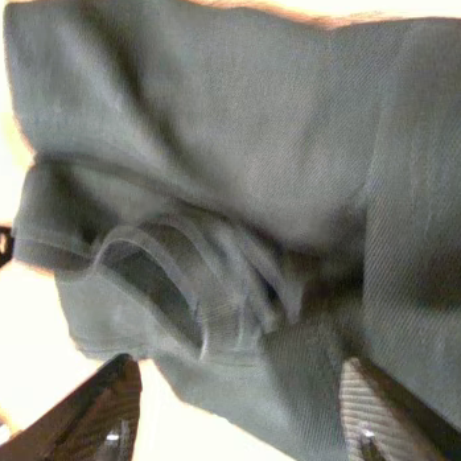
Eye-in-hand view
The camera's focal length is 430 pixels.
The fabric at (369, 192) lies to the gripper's right.
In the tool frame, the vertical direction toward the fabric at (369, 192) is up.
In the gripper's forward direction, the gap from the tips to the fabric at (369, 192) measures 2 inches.
